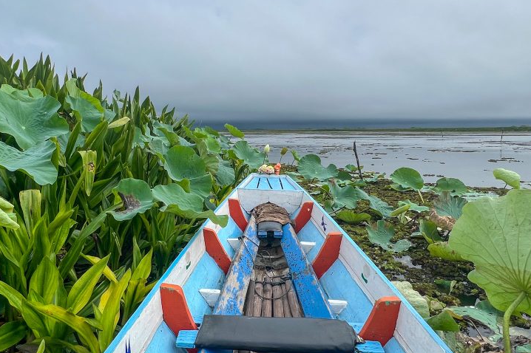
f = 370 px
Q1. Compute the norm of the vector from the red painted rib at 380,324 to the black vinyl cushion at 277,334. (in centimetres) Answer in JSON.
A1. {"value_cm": 35.0}

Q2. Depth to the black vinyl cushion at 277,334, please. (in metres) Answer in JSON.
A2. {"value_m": 1.089}

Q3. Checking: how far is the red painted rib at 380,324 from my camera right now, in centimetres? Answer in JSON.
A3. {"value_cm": 118.2}

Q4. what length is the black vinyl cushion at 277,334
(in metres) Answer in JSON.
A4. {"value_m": 0.463}

